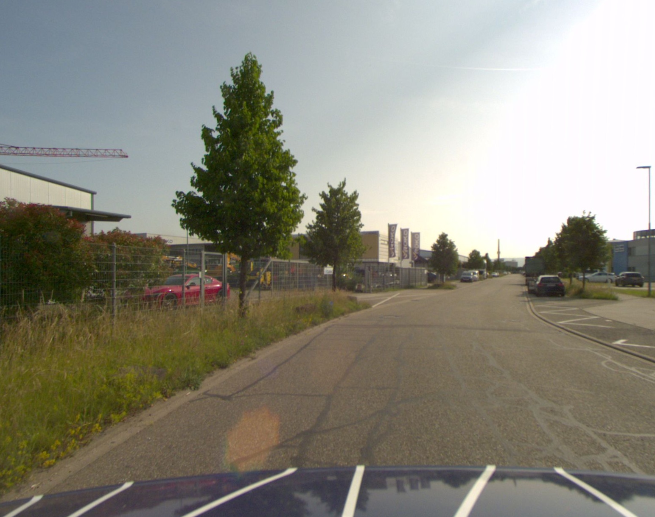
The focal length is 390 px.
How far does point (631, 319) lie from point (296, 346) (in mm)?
12062

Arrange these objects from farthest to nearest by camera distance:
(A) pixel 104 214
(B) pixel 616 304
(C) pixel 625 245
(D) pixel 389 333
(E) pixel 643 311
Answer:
(C) pixel 625 245 > (A) pixel 104 214 > (B) pixel 616 304 > (E) pixel 643 311 > (D) pixel 389 333

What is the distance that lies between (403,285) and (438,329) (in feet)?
82.4

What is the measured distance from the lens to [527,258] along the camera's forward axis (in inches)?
2044

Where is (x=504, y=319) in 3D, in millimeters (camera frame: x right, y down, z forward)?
(6493, 2235, 13488)

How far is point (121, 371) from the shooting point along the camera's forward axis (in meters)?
5.35

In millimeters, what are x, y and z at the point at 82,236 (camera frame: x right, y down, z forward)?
(-4969, -430, 8440)

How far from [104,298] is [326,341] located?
5870 mm

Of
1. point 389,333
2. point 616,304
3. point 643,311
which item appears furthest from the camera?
point 616,304

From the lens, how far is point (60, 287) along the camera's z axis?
807cm

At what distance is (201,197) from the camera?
8.99 metres

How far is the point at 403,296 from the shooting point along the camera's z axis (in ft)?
86.5

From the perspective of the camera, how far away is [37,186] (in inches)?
1147

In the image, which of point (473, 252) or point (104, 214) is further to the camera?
point (473, 252)

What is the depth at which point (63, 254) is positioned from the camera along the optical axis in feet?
27.2

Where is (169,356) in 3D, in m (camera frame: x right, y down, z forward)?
(-2.29, 1.44, 5.85)

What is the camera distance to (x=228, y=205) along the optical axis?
8491 mm

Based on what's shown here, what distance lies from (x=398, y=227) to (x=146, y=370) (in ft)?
99.3

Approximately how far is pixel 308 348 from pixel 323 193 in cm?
952

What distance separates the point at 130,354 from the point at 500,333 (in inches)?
357

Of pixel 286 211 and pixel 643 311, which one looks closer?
pixel 286 211

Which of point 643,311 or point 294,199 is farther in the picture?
point 643,311

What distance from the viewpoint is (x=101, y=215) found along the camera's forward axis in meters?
28.9
